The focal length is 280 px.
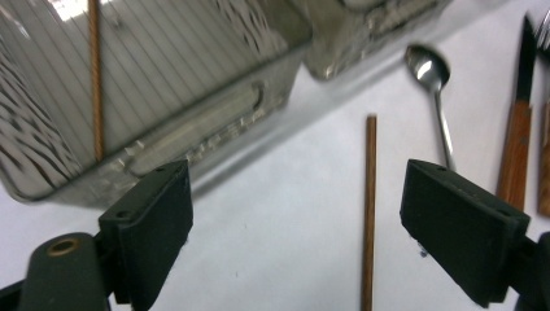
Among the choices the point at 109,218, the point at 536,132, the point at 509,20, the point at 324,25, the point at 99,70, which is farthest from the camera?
the point at 509,20

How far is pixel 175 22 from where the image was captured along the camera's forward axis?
22.6 centimetres

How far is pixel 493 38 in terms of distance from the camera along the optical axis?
26.0cm

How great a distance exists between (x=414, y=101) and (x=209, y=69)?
0.168 metres

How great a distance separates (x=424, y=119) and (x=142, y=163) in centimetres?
21.0

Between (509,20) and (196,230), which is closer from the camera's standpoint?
(196,230)

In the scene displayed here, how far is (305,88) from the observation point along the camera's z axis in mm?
224

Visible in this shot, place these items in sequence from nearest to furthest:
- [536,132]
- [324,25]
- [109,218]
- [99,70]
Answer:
[109,218], [324,25], [99,70], [536,132]

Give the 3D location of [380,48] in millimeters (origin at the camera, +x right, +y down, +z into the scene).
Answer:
(90, -92, 239)

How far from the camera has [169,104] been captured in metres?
0.206

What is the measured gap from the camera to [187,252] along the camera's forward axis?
18.1 cm

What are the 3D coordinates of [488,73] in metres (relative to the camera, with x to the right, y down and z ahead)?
(0.190, -0.074, 0.248)

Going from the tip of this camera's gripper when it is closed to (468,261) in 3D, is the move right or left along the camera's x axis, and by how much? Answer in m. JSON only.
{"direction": "right", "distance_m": 0.041}

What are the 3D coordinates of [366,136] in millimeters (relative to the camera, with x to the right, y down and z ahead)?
(71, -15, 218)

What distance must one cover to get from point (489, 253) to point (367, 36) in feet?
0.545

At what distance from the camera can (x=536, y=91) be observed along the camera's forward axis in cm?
24.7

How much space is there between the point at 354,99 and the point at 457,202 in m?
0.163

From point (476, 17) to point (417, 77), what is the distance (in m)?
0.100

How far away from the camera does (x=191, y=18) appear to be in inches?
8.98

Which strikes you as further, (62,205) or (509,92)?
(509,92)

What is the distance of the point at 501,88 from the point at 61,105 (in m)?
0.353

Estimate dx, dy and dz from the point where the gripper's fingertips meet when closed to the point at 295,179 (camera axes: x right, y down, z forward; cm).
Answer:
(0.5, 0.9, 8.9)

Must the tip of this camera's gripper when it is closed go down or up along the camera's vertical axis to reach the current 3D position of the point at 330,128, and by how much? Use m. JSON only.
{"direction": "up", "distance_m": 0.028}

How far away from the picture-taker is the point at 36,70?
0.665 ft

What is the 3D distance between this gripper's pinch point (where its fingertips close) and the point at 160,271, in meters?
0.060

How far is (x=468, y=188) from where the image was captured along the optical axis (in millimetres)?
76

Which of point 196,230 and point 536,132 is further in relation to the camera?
point 536,132
